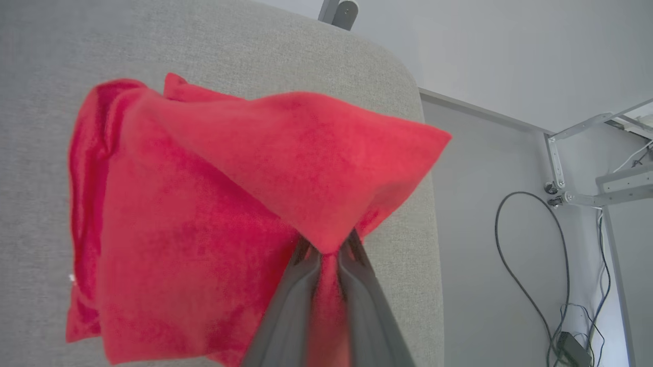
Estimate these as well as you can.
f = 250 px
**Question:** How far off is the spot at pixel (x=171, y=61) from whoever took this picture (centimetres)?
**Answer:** 22.8

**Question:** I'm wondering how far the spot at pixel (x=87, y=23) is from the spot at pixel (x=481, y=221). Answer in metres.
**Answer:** 0.837

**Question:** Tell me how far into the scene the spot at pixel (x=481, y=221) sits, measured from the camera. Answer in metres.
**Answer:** 0.687

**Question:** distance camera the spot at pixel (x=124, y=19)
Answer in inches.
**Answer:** 8.9

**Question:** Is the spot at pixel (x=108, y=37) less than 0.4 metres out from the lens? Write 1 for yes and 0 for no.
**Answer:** 1

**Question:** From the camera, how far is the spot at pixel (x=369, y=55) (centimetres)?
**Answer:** 32.7

